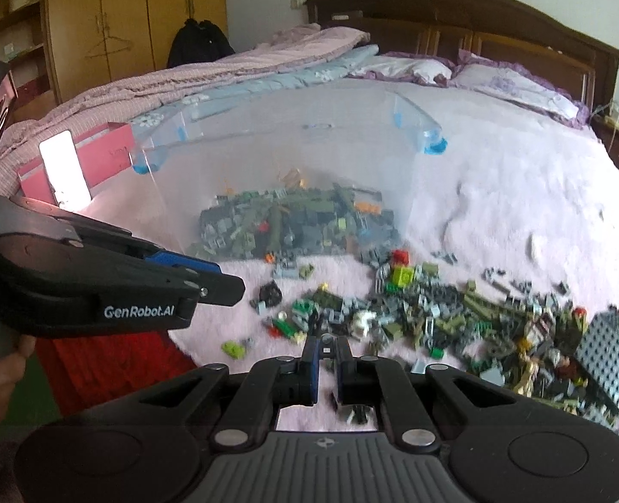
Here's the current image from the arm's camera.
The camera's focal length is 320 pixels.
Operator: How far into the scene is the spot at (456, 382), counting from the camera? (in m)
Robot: Its depth is about 0.076m.
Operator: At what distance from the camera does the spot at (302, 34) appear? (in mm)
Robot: Approximately 1715mm.
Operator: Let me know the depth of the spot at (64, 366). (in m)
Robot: 0.222m or so.
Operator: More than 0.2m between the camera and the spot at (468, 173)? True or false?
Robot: True.
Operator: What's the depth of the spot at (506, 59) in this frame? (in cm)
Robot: Depth: 130.9cm.
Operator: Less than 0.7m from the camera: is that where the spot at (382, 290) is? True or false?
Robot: True.
